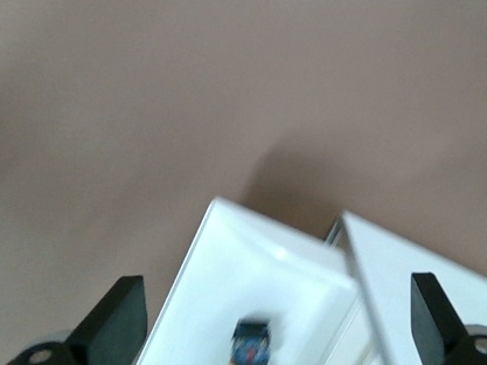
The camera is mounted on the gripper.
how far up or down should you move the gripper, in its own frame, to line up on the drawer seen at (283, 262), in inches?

Down: 4.5 inches.

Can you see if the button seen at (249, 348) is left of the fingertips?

Yes.

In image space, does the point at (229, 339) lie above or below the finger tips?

Below.

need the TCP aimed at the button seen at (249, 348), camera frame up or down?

Down.

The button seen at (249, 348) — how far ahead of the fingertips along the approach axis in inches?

9.6 inches.

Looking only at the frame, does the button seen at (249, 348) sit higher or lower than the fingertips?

Lower.

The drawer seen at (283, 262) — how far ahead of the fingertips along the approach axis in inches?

10.5 inches.

